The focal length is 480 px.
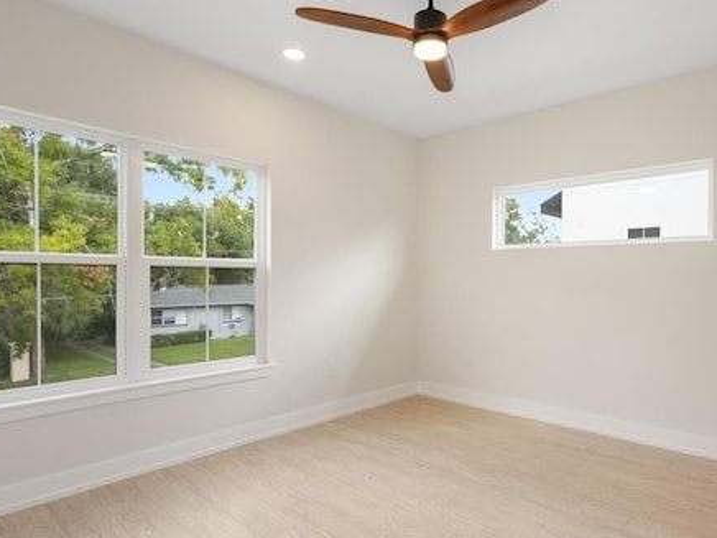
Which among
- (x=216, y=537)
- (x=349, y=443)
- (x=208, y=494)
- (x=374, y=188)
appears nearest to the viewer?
(x=216, y=537)

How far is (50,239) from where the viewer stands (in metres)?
2.92

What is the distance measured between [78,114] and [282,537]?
8.49 feet

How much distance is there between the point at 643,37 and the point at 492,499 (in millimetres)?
2906

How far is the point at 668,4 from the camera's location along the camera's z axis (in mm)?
2365

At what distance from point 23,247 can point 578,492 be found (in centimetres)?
344

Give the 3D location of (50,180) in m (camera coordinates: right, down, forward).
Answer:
(-1.77, -0.53, 2.93)

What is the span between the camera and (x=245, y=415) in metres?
3.72

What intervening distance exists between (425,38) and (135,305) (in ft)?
7.90

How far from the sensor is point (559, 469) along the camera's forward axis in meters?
3.06

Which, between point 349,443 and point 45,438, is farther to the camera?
point 349,443

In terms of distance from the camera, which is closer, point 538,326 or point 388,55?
point 388,55

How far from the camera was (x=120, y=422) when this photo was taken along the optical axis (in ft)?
10.2

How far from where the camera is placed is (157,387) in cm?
326

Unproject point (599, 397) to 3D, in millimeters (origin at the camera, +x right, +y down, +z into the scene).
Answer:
(1946, 1025, 3719)

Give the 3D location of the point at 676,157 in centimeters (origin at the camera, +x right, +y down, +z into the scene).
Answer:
(235, -83, 327)

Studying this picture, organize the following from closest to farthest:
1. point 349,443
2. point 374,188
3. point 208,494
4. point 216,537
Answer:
point 216,537 → point 208,494 → point 349,443 → point 374,188

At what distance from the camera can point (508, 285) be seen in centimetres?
433

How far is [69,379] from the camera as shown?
301 cm

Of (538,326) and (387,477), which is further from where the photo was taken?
(538,326)

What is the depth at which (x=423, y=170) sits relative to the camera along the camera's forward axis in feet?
16.7

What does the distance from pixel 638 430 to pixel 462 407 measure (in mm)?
1553

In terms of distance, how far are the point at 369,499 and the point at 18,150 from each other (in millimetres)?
2769
